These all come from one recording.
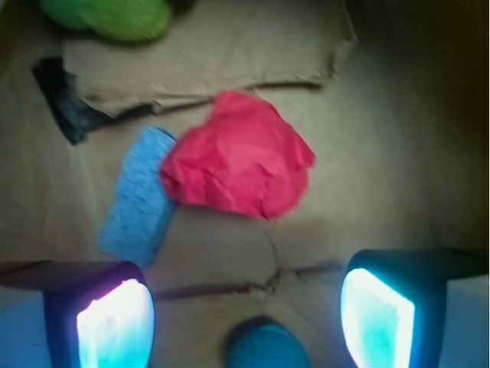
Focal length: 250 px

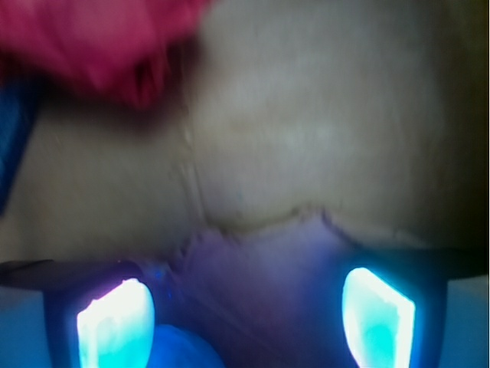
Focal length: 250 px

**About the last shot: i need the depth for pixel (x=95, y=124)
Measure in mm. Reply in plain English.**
Close to 82 mm.

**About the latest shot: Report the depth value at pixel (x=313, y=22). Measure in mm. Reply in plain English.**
74 mm, roughly.

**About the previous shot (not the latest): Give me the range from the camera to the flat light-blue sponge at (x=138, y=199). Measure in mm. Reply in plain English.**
It's 121 mm away.

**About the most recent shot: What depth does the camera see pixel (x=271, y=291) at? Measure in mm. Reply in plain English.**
Around 77 mm.

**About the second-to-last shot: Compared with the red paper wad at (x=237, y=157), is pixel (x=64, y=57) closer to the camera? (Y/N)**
N

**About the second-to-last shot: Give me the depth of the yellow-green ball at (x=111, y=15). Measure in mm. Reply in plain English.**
Maybe 106 mm.

